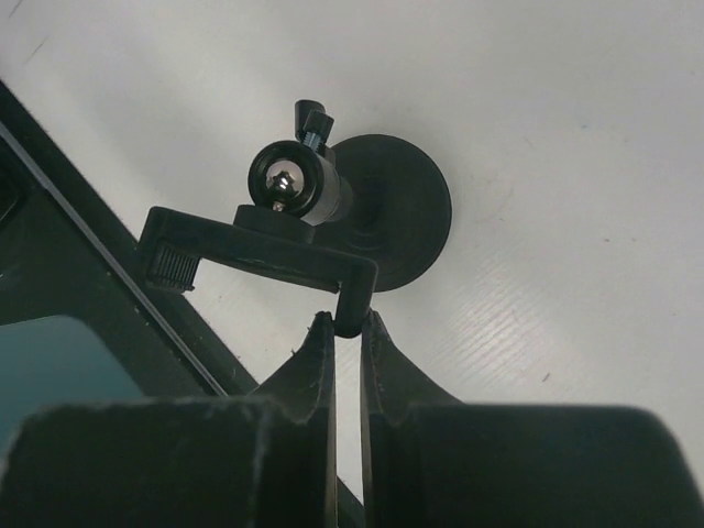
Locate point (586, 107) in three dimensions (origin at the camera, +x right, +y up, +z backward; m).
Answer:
(0.156, 0.109, -0.284)

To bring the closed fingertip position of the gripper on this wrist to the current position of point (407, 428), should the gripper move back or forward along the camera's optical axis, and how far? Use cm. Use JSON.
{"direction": "back", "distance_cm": 11.2}

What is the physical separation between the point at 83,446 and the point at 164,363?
350 millimetres

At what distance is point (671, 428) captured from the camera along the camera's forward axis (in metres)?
0.282

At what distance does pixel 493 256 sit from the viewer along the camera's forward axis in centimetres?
29.9

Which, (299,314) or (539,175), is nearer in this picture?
(539,175)

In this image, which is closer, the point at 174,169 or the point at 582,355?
the point at 582,355

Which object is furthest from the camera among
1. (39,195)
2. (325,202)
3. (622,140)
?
(39,195)

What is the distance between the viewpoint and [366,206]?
0.306m

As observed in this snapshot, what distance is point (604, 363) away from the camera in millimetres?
289

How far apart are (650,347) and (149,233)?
12.11 inches

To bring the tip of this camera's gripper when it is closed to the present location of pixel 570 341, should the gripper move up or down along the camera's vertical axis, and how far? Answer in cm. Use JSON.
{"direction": "down", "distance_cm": 3.1}

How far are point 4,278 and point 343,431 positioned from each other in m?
0.325

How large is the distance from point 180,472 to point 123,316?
0.370 m

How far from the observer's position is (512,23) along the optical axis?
0.291 m

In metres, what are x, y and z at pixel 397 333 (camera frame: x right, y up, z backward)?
(0.032, -0.047, -0.314)

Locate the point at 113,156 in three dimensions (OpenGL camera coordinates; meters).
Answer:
(-0.199, 0.094, -0.354)

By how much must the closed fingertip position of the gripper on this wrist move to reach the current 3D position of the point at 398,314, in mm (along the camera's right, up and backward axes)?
(34, -15, -164)

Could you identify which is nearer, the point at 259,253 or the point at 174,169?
the point at 259,253

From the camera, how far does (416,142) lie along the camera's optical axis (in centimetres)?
30.6

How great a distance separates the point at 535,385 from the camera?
0.298 metres

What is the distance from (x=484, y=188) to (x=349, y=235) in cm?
10.0

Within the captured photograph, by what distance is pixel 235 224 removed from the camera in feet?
0.452

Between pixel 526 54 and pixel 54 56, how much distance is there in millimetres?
380

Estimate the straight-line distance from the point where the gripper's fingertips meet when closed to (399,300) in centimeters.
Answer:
16.7

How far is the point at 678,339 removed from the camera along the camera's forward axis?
279 mm

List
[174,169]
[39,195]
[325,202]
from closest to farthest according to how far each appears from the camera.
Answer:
[325,202], [174,169], [39,195]
